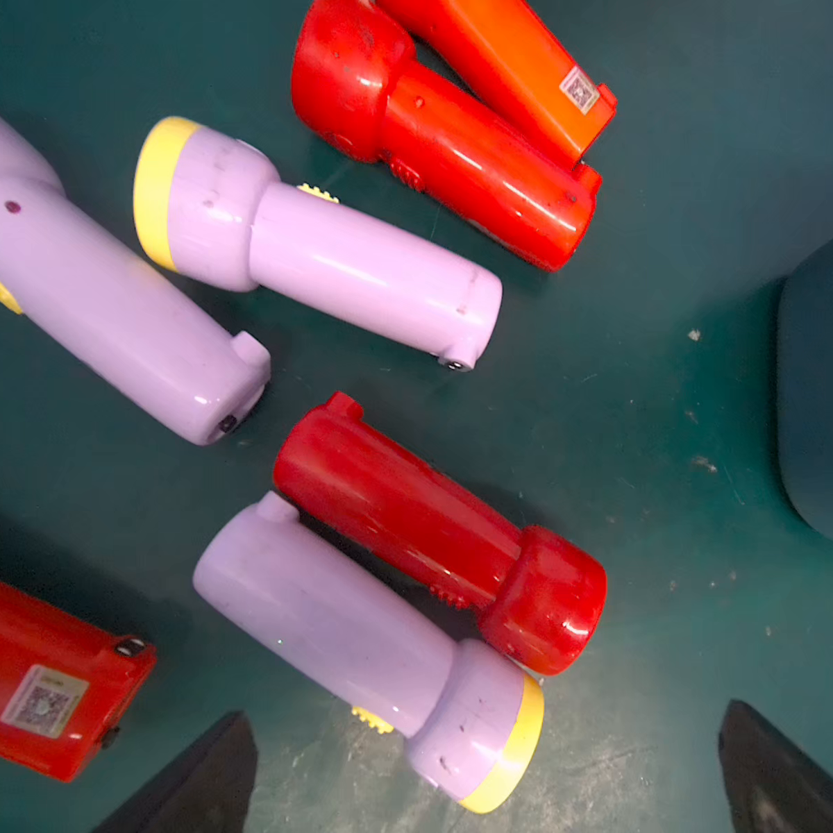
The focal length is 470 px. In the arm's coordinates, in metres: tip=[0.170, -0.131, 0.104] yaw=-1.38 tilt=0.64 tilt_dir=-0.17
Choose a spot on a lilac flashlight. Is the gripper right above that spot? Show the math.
Lilac flashlight: pixel (357, 643)
Where the gripper would land: (433, 622)
Gap right in the picture ≈ -0.025 m
Gap up in the picture ≈ -0.004 m
Picture right, in the arm's axes = (cos(yaw), sin(yaw)) = (cos(-1.38), sin(-1.38)) = (0.190, -0.982)
Picture up, in the arm's axes = (-sin(yaw), cos(yaw)) = (0.982, 0.190)
Move = gap right × picture right + gap up × picture up = -0.025 × (0.190, -0.982) + (-0.004) × (0.982, 0.190) = (-0.009, 0.024) m
New position = tip + move = (0.170, -0.131) + (-0.009, 0.024) = (0.161, -0.107) m
Length of the move = √((-0.009)² + 0.024²) = 0.026 m
Lined up (within 0.02 m)? 0.026 ≥ 0.02, so no
